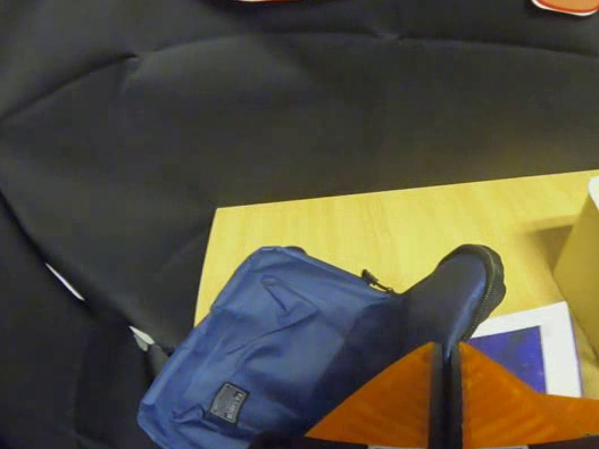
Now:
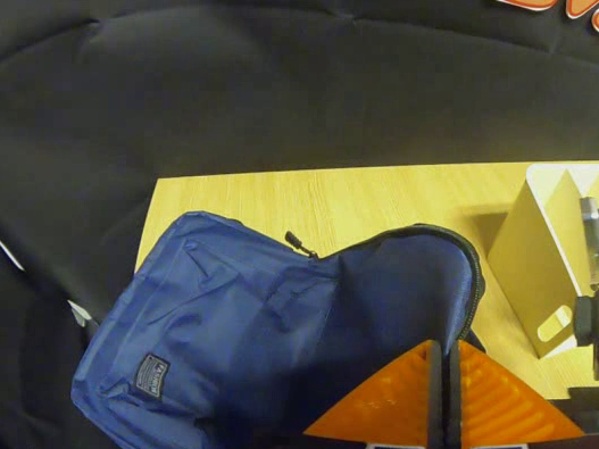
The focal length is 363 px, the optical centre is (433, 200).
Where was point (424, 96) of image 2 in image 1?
[480, 111]
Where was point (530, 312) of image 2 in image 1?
[598, 328]
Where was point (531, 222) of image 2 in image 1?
[596, 233]
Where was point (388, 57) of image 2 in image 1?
[439, 75]
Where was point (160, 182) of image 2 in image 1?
[219, 211]
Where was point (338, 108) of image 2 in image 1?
[393, 129]
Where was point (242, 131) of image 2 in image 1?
[298, 157]
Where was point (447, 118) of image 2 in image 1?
[505, 132]
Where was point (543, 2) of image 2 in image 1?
[589, 6]
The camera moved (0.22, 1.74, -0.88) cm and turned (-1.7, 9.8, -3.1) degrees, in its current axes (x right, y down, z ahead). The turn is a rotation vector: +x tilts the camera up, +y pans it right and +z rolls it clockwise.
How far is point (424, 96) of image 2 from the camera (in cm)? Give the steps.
Same point in image 1: (480, 111)
Lens distortion: too large to triangulate
Depth ~ 58.2 cm
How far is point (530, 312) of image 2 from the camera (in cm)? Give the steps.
Same point in image 1: (598, 328)
Lens distortion: too large to triangulate
Depth ~ 49.2 cm
